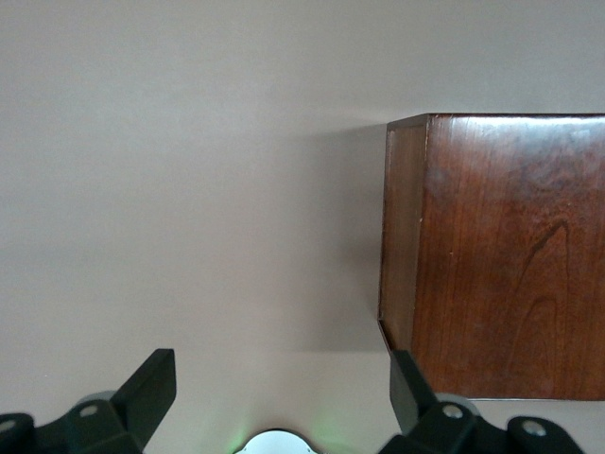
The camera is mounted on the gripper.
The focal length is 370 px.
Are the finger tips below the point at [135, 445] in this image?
no
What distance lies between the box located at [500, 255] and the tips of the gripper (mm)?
340
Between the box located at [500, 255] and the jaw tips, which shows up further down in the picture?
the jaw tips
